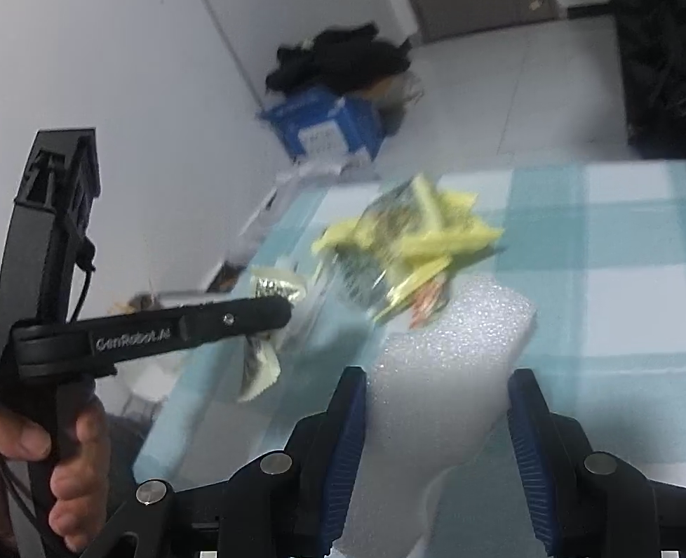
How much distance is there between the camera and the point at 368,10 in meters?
1.985

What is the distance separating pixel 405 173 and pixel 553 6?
5.122 feet

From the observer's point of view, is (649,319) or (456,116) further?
(456,116)

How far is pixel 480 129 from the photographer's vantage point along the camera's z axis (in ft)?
4.318

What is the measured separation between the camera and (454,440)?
0.354ft

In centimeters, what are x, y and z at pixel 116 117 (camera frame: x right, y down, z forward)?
(-62.1, -40.5, 97.4)

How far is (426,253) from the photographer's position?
0.304m

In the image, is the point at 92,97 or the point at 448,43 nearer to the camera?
the point at 92,97

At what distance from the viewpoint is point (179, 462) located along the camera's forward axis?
33.8cm

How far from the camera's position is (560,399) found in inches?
8.75

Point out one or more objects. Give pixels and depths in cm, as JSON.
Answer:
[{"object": "blue box", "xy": [324, 125], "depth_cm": 140.0}, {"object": "wrapper", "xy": [266, 342], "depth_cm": 22.7}]

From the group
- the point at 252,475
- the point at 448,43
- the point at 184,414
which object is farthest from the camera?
the point at 448,43

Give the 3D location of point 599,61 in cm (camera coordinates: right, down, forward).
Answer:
(96.9, -87.6, 132.9)

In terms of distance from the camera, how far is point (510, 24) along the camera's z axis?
2032mm

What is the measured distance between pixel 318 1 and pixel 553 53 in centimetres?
107.3

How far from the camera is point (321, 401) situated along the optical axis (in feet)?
1.029

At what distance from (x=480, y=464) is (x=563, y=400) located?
0.202 ft

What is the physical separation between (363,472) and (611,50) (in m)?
1.938
